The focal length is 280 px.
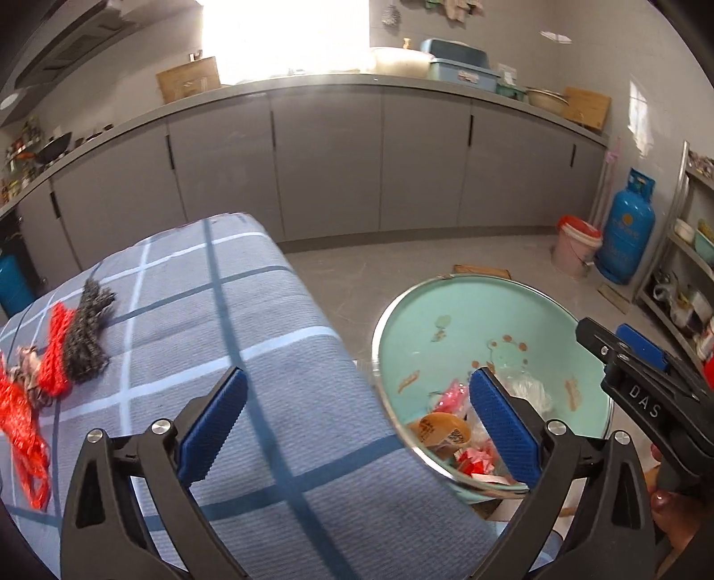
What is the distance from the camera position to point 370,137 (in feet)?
3.144

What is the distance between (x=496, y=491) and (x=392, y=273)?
3.418 feet

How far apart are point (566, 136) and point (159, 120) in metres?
1.988

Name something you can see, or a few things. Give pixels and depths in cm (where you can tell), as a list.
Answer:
- blue checked cloth (214,321): 21.3 cm
- orange snack wrapper (440,429): 19.7 cm
- crumpled clear plastic bag (527,388)
- mint-green basin (469,312): 28.9 cm

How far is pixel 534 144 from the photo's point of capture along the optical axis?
1.052 m

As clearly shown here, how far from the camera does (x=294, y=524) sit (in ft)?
0.323

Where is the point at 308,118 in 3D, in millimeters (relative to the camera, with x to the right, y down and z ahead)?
(-182, -650, 865)

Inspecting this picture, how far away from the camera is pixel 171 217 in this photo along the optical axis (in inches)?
37.74

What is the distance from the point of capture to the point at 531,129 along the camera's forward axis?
999 mm

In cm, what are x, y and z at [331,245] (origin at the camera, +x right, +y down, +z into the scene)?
(-11.7, -22.0, 124.0)

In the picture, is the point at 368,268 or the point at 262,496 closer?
the point at 262,496

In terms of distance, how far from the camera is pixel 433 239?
1.338m

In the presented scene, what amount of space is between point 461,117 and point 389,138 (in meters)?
0.348

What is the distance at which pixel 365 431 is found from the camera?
144mm

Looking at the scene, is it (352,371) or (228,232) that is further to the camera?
(228,232)

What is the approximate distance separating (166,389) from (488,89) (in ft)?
5.490

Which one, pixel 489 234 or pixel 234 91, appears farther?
pixel 489 234

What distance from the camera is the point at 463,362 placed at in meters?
0.331
